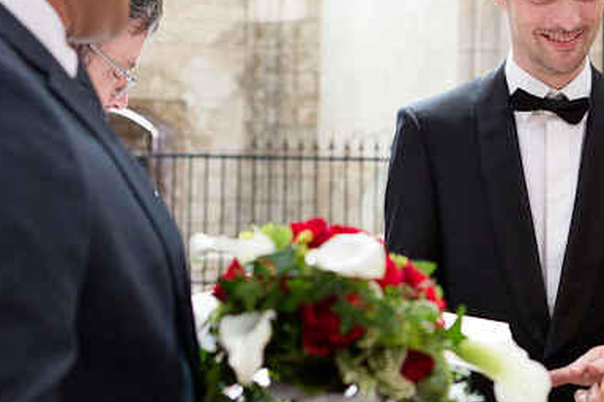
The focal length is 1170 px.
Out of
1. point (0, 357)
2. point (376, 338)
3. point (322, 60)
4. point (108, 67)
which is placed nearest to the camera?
point (0, 357)

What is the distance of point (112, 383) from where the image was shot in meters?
1.07

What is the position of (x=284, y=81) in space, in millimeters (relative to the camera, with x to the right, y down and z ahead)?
(-187, -1326, 12928)

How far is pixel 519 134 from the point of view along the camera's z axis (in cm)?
243

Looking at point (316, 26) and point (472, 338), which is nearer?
point (472, 338)

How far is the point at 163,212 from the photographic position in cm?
118

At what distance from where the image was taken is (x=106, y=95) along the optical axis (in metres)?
2.31

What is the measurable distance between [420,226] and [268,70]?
10.8 metres

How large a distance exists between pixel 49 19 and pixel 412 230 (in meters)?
1.35

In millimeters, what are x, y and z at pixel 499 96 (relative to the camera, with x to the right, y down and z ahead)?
(414, -218, 2417)

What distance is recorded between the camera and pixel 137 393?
1084 mm

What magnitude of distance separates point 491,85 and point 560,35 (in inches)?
7.1

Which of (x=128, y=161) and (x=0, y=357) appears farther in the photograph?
(x=128, y=161)

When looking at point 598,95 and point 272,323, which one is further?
point 598,95

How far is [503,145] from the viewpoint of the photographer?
2.36 m

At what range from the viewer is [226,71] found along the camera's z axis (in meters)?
13.1

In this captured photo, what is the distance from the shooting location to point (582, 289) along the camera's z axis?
228 cm

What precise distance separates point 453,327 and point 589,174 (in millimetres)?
1217

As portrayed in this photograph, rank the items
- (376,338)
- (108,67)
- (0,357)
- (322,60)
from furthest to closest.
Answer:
(322,60)
(108,67)
(376,338)
(0,357)

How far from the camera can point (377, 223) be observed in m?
10.6

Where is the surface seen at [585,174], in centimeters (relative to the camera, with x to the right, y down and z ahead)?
(57, -5, 232)

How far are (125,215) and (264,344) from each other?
177 millimetres

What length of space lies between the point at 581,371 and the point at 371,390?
1000 mm
